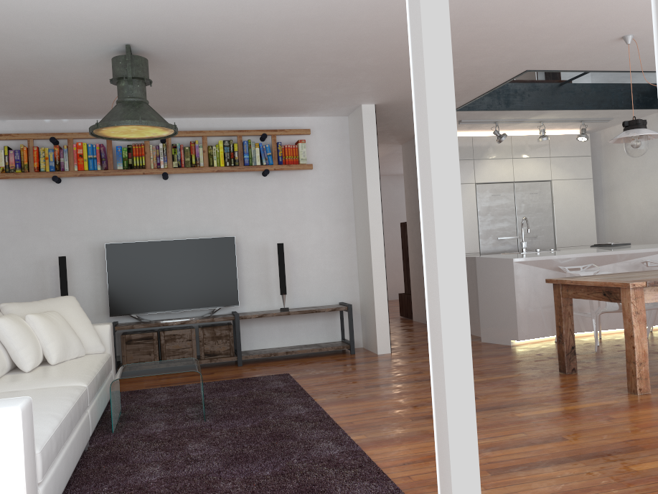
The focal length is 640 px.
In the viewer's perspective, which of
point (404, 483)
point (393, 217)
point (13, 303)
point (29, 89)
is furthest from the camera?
point (393, 217)

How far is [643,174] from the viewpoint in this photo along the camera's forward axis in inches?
318

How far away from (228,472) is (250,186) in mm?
3940

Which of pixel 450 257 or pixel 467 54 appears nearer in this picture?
pixel 450 257

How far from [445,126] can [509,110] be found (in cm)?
566

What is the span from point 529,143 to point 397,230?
15.4ft

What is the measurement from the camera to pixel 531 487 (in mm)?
2700

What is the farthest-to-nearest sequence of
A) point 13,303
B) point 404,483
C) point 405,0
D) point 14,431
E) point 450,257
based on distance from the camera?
point 13,303 → point 405,0 → point 404,483 → point 14,431 → point 450,257

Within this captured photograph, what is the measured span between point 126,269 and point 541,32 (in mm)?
4212

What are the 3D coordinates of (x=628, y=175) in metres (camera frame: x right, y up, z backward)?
(3.96, 0.95, -8.36)

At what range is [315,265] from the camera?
6777mm

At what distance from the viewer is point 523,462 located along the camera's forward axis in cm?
302

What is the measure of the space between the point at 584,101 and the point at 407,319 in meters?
3.78

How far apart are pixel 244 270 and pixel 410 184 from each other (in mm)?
3190

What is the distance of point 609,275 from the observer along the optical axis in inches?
193

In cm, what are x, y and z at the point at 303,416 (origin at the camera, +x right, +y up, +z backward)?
(-16, -108, -408)

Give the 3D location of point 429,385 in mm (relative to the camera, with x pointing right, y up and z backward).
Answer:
(761, -1046, -4809)

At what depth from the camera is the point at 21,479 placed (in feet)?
7.22

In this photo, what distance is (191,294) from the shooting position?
6.29 metres

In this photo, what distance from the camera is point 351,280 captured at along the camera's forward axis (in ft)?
22.5

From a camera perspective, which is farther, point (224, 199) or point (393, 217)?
point (393, 217)

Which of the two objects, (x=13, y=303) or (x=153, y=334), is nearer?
(x=13, y=303)

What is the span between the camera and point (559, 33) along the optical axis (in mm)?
4505
